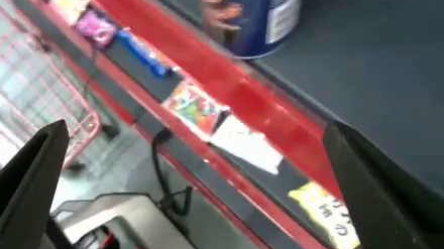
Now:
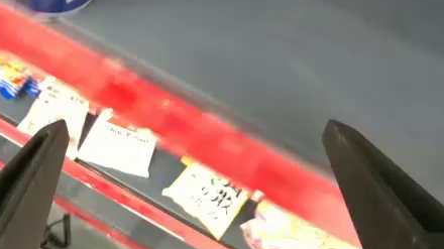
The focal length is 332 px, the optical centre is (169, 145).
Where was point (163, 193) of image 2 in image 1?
[290, 194]
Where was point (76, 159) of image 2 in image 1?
[208, 142]
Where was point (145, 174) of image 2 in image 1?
[274, 172]
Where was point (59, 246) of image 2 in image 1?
[178, 213]
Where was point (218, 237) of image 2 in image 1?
out of view
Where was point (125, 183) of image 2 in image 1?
[251, 177]
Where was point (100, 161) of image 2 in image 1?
[230, 150]
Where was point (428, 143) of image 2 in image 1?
out of view
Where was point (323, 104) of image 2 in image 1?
out of view
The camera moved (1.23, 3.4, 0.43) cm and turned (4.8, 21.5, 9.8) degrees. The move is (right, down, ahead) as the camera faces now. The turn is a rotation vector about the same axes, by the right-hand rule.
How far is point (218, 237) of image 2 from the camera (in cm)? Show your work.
In image 1: out of view, so can't triangulate
Depth ≈ 59.9 cm
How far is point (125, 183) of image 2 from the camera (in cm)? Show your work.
In image 1: (251, 177)
Lens distortion: small
Without the rotation = (251, 177) rotated by (-4.8, -21.5, -9.8) degrees = (132, 201)
Shift in y = 201 - 183 = 18 px
Pixels from centre = 201 - 145 = 56 px
Depth = (focal length × move down - pixels from centre × move ahead) / shift = (332 × 3.4 - 56 × 0.43) / 18 = (1128.8 - 24.08) / 18 = 1104.72 / 18 = 61.4 cm
